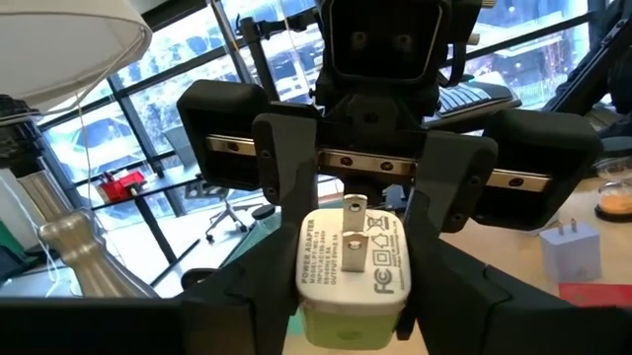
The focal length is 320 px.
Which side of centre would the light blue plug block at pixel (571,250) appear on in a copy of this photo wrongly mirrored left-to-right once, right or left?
left
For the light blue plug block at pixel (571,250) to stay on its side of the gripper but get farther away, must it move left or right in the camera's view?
right
